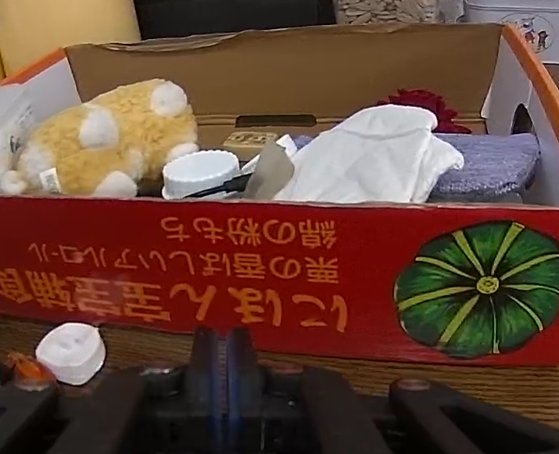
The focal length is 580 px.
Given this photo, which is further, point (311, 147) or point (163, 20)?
point (163, 20)

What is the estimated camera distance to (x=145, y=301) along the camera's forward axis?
22.0 cm

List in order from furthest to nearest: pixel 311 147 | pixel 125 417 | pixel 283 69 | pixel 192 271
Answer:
1. pixel 283 69
2. pixel 311 147
3. pixel 192 271
4. pixel 125 417

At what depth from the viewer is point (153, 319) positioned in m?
0.227

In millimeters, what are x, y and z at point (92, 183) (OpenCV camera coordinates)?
(-84, -20, 254)

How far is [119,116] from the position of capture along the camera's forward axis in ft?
0.905

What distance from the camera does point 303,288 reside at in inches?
7.83

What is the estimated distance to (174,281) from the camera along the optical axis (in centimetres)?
21.0

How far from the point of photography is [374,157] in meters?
0.222

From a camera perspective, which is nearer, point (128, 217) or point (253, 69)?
point (128, 217)

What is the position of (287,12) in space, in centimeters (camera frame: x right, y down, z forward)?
(1.0, -21.0, 54.5)

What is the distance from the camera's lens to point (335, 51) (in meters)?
0.378

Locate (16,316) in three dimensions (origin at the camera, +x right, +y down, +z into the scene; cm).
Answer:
(-12.4, 4.4, 25.5)

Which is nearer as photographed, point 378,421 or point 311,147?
point 378,421

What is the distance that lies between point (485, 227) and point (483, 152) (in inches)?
2.78

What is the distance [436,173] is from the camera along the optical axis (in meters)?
0.191

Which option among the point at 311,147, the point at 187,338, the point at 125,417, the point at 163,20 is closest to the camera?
the point at 125,417

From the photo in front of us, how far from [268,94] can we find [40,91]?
0.543 feet

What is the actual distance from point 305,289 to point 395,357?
45 millimetres

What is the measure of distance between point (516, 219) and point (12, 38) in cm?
47.3

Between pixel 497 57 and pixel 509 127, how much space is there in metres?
0.070

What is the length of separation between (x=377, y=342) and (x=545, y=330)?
6.2 cm

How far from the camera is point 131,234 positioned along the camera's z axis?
201 millimetres
